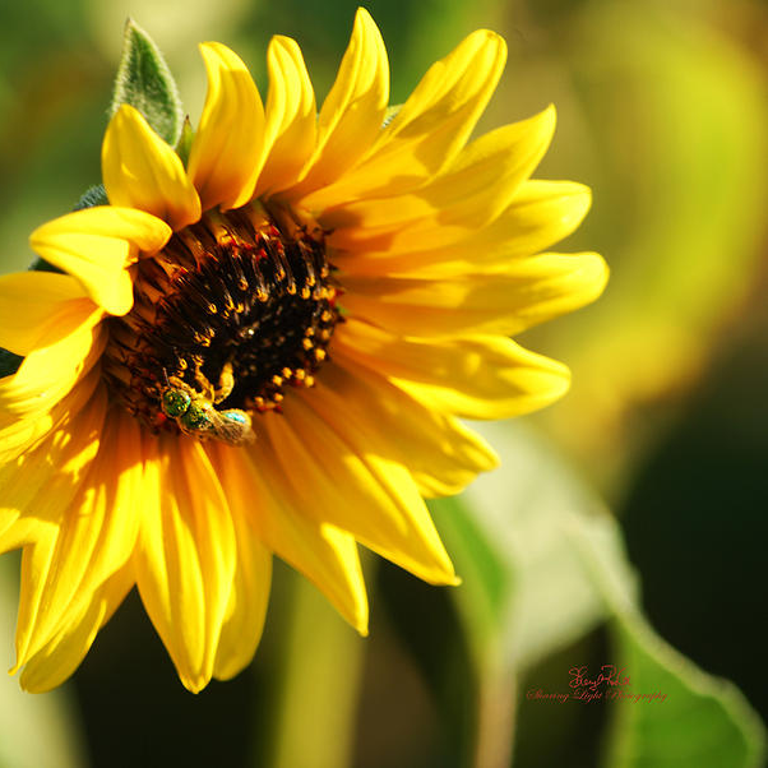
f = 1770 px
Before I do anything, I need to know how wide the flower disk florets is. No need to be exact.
3 centimeters.
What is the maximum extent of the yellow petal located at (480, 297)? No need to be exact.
3 centimeters.
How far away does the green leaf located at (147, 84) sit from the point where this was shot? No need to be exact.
18 centimeters.
